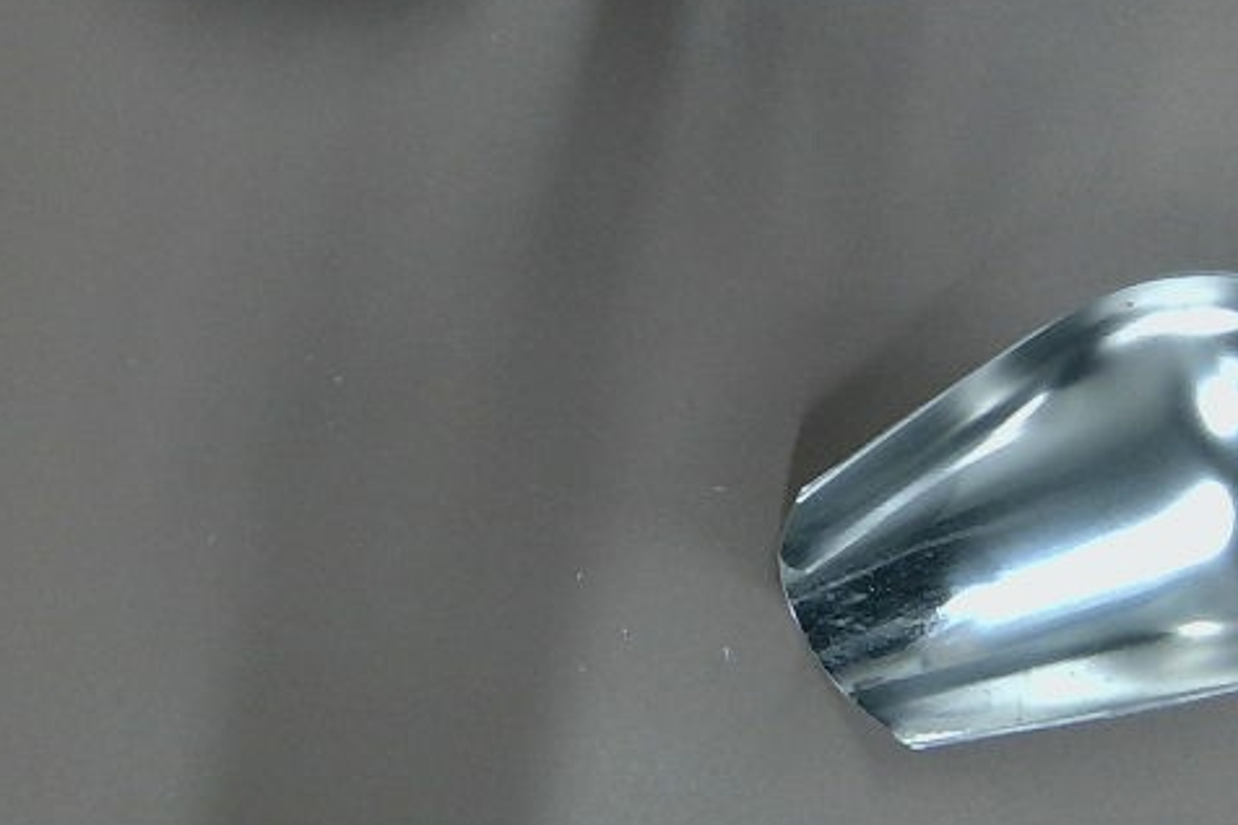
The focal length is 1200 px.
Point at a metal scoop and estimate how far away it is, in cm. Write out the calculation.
Pixel: (1109, 516)
Endpoints: (1086, 306), (1163, 707)
Size in pixels = √((1163 - 1086)² + (707 - 306)²) = 408 px
True size ≈ 9.9 cm
Depth = focal length × true size / size in pixels = 1200 × 9.9 / 408 = 29.1 cm
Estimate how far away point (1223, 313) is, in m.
0.284
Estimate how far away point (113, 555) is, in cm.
32.4
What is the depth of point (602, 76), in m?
0.325
